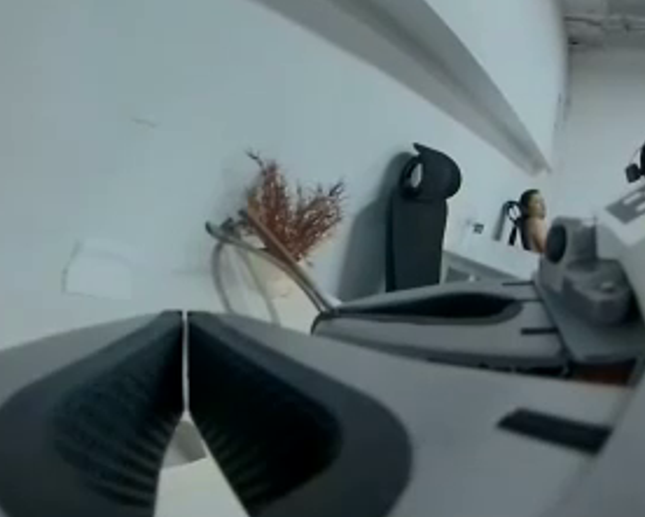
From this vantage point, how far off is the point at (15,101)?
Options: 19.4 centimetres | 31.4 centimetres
31.4 centimetres

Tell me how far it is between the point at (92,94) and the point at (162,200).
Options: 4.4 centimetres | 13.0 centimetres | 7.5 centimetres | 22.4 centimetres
22.4 centimetres

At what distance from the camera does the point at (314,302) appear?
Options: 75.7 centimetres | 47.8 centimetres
75.7 centimetres

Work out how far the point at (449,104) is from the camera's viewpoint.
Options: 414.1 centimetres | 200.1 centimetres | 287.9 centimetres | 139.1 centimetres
139.1 centimetres

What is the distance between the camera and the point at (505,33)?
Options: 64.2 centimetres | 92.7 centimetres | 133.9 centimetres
133.9 centimetres

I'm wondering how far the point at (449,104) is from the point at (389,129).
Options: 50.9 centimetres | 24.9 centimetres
50.9 centimetres

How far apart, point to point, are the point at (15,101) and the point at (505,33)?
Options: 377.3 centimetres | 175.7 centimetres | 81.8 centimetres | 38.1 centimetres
175.7 centimetres

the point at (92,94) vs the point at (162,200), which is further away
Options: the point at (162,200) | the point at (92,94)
the point at (162,200)

